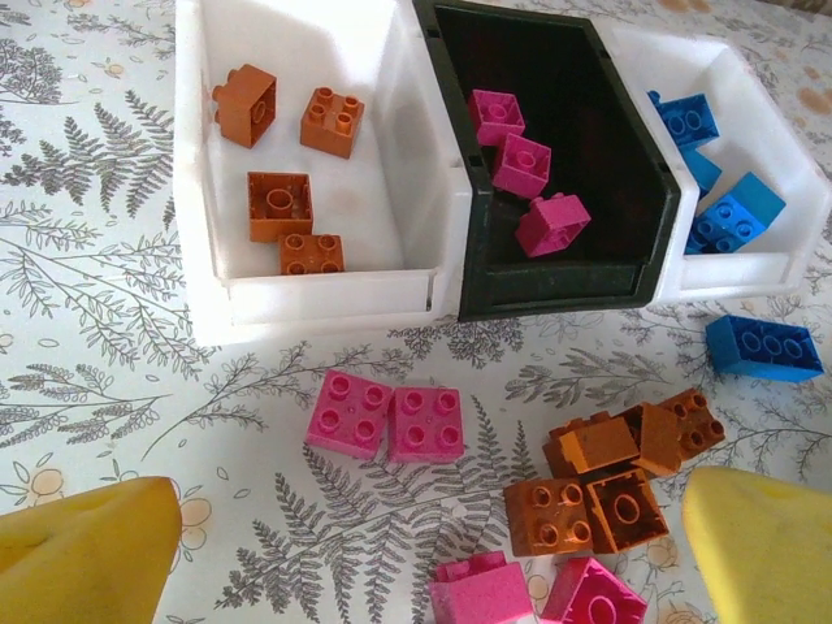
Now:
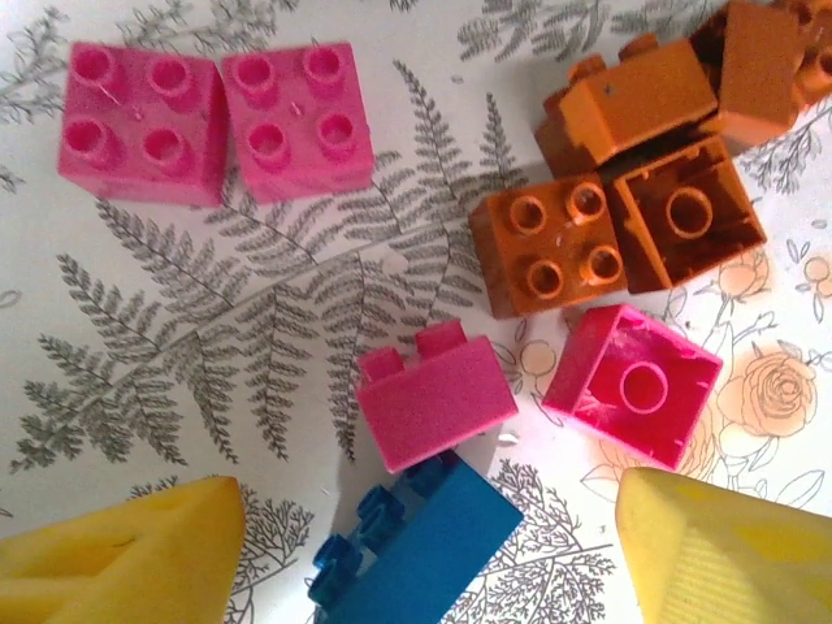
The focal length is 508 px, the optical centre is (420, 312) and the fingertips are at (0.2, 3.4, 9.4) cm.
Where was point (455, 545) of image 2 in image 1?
out of view
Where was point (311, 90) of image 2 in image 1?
[439, 412]
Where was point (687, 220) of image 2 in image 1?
[625, 513]
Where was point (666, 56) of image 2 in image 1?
[613, 425]
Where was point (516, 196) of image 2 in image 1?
[536, 485]
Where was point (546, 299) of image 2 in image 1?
[549, 547]
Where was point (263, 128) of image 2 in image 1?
[414, 428]
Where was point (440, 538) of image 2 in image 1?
out of view
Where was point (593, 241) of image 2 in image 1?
[575, 517]
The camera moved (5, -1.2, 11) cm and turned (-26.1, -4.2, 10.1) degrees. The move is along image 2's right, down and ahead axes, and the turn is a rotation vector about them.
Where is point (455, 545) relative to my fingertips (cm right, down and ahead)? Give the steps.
In image 1: out of view, so can't triangulate
Depth by eye ≈ 10.7 cm
Right of the camera = (x − centre x) × depth ÷ focal length = (455 − 420) × 10.7 ÷ 508 = 0.7 cm
Down from the camera = (y − centre y) × depth ÷ focal length = (545 − 312) × 10.7 ÷ 508 = 4.9 cm
From the fingertips = (right, down, depth) − fingertips = (0.7, 4.9, 10.7) − (0.2, 3.4, 9.4) = (0.5, 1.5, 1.3) cm
Between the fingers? no
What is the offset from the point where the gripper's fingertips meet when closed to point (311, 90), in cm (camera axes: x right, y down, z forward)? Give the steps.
In image 1: (439, 412)
Lens distortion: small
Corrected for the turn = (439, 412) rotated by (26.1, 4.2, -10.1) degrees = (474, 169)
Shift in x = 474 − 311 = 163 px
Pixels from centre = 474 − 420 = 54 px
Depth = (focal length × move right − pixels from centre × move ahead) ÷ shift = (508 × 5 − 54 × 11) ÷ 163 = (2540 − 594) ÷ 163 = 1946 ÷ 163 = 11.9 cm
Right of the camera = (x − centre x) × depth ÷ focal length = (311 − 420) × 11.9 ÷ 508 = -2.6 cm
Down from the camera = (y − centre y) × depth ÷ focal length = (90 − 312) × 11.9 ÷ 508 = -5.2 cm
From the fingertips = (right, down, depth) − fingertips = (-2.6, -5.2, 11.9) − (0.2, 3.4, 9.4) = (-2.8, -8.6, 2.5) cm
Between the fingers? no
